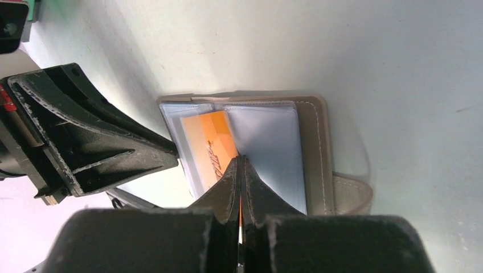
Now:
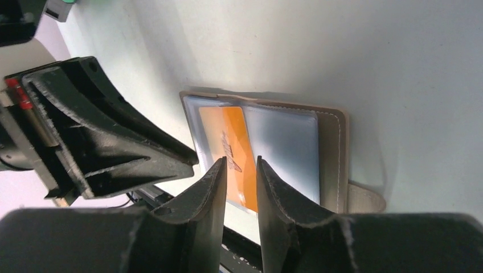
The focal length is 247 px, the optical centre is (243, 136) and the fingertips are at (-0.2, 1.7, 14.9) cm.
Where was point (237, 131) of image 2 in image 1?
[215, 134]
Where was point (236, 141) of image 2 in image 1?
[218, 142]
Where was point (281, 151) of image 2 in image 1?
[263, 148]
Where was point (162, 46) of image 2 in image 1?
[126, 56]
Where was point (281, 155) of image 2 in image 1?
[264, 152]
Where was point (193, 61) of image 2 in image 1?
[160, 67]
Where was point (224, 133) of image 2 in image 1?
[204, 136]
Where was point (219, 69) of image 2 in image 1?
[187, 73]
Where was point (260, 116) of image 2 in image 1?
[238, 114]
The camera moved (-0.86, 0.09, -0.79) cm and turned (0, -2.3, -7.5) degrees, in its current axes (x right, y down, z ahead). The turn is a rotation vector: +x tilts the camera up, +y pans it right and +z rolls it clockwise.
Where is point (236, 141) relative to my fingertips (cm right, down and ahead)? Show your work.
In image 1: (218, 142)
Lens distortion: small
Without the rotation = (218, 142) rotated by (0, 2.3, 7.5) degrees = (227, 139)
Shift in x = 227 - 236 = -9 px, too small to triangulate
Depth by eye ~ 17.9 cm
Right of the camera = (x - centre x) * depth / focal length = (236 - 243) * 17.9 / 247 = -0.5 cm
Down from the camera = (y - centre y) * depth / focal length = (141 - 136) * 17.9 / 247 = 0.4 cm
From the fingertips = (right, down, depth) - fingertips = (-0.5, 0.4, 17.9) - (-0.2, 1.7, 14.9) = (-0.3, -1.3, 3.0) cm
Is that point where the fingertips would close? no
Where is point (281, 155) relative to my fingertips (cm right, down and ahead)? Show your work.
In image 1: (264, 152)
Lens distortion: small
Without the rotation = (264, 152) rotated by (0, 2.3, 7.5) degrees = (272, 155)
Shift in x = 272 - 281 = -9 px, too small to triangulate
Depth by eye ~ 14.9 cm
Right of the camera = (x - centre x) * depth / focal length = (281 - 243) * 14.9 / 247 = 2.3 cm
Down from the camera = (y - centre y) * depth / focal length = (155 - 136) * 14.9 / 247 = 1.1 cm
From the fingertips = (right, down, depth) - fingertips = (2.3, 1.1, 14.9) - (-0.2, 1.7, 14.9) = (2.5, -0.6, 0.0) cm
Is that point where the fingertips would close? maybe
